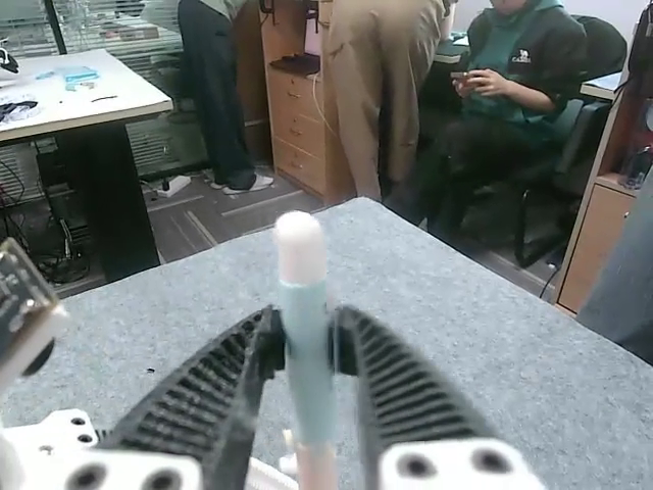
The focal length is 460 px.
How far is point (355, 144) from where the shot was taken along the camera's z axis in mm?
1770

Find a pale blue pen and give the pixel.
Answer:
[303, 296]

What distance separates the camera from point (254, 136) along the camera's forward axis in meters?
2.46

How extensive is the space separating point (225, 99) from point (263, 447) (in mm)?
1834

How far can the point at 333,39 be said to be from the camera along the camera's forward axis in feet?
5.25

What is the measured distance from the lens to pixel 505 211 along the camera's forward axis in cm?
185.6

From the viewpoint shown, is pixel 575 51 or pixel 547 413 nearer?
pixel 547 413

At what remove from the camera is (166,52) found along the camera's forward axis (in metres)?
2.04

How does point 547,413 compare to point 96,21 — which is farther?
point 96,21

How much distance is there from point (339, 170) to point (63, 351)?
5.461ft

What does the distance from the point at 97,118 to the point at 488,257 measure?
136.1 cm

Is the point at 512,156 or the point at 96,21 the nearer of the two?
the point at 512,156

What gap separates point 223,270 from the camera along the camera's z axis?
626mm

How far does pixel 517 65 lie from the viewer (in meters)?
1.43

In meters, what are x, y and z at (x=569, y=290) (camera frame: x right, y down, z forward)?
(0.693, 0.136, 1.299)

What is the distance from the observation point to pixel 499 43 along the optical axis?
1470mm

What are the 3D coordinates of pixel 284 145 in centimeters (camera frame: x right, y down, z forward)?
(-17.8, -46.6, 225.2)

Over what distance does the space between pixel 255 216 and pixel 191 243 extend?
1.024ft
